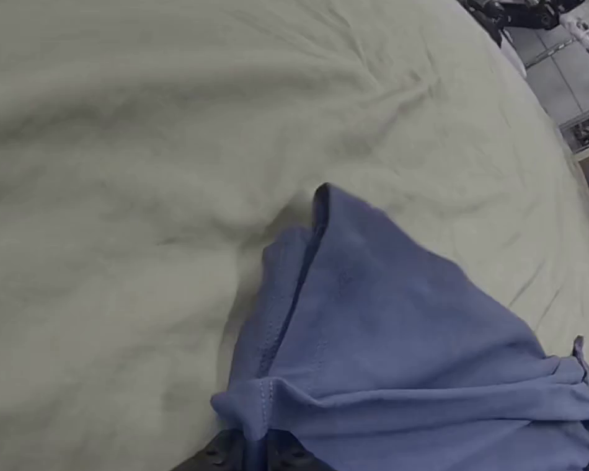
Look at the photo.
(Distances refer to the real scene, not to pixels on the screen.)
Q: How distant is the spot at pixel (85, 154) from the spot at pixel (442, 106)? A rough figure will do.
A: about 32 cm
Q: Which sits in front relative to the camera, the spot at pixel (333, 182) or the spot at pixel (4, 390)?
A: the spot at pixel (4, 390)
Q: The spot at pixel (442, 106) and the spot at pixel (24, 20): which of them is farther from the lens?
A: the spot at pixel (442, 106)
Q: Give me the depth of the spot at pixel (85, 154). A rough figure will do.
A: about 12 cm
